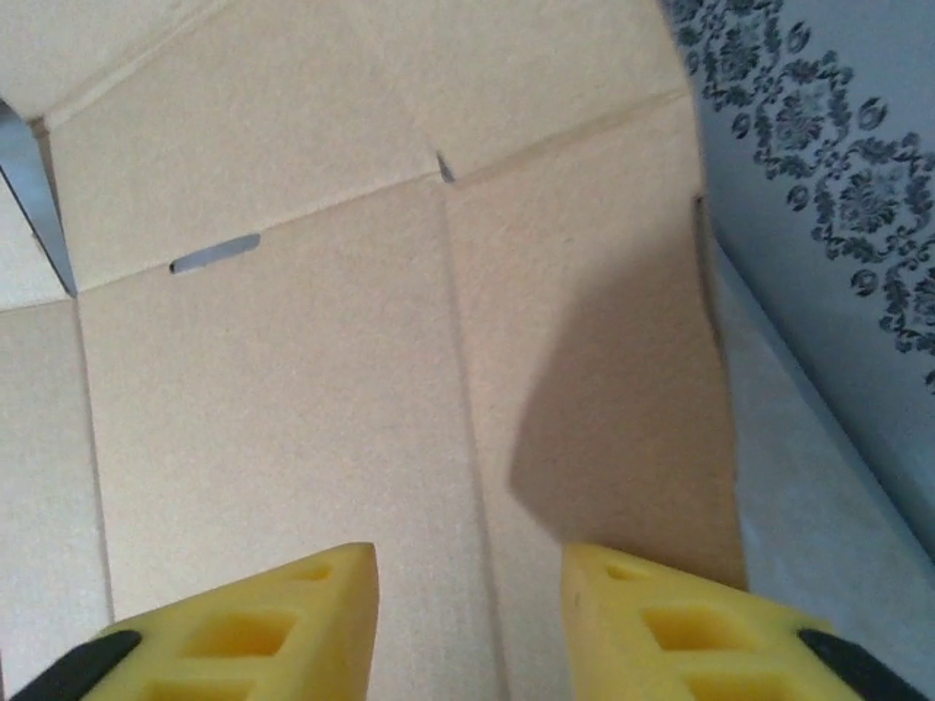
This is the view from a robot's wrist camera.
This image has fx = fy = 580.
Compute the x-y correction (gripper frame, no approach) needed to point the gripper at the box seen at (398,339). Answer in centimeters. left: 1.3 centimeters; up: 2.9 centimeters
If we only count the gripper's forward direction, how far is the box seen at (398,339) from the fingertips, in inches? 1.1 inches
